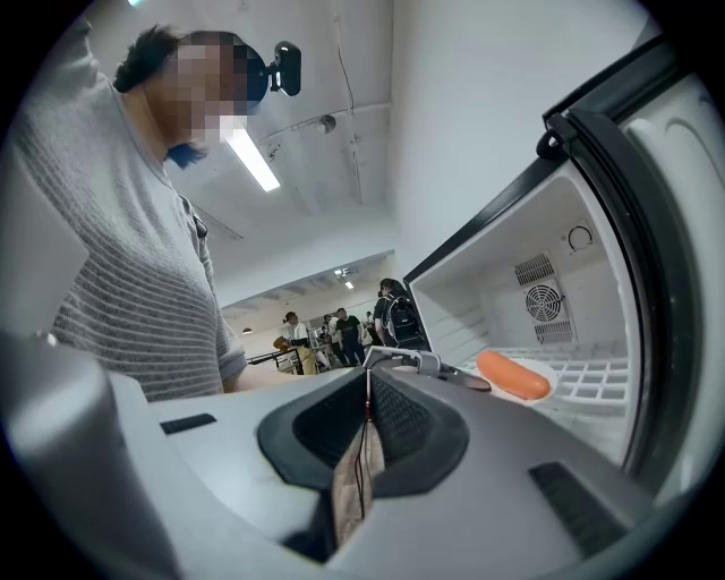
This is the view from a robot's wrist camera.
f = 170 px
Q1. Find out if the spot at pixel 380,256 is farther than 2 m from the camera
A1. yes

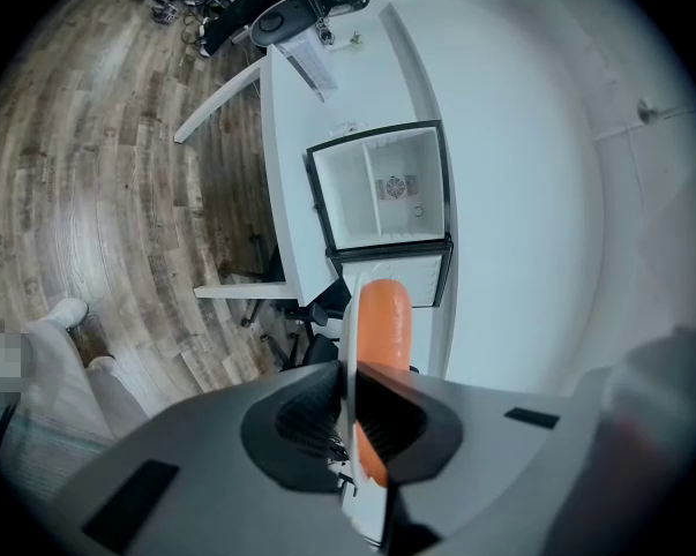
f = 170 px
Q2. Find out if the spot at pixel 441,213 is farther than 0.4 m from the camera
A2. yes

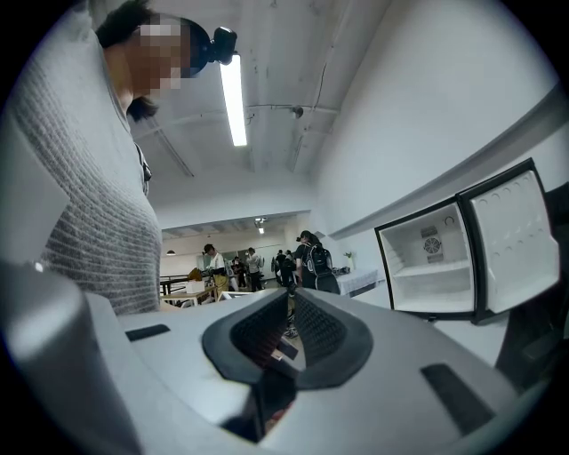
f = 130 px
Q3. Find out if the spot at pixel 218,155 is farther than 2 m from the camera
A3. yes

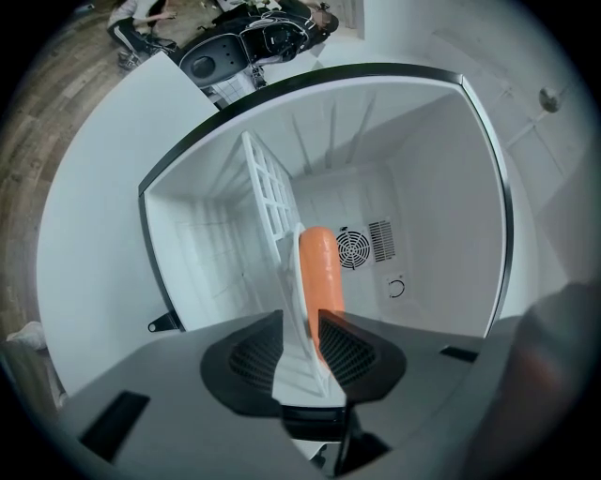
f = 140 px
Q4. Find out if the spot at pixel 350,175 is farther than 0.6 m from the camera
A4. no

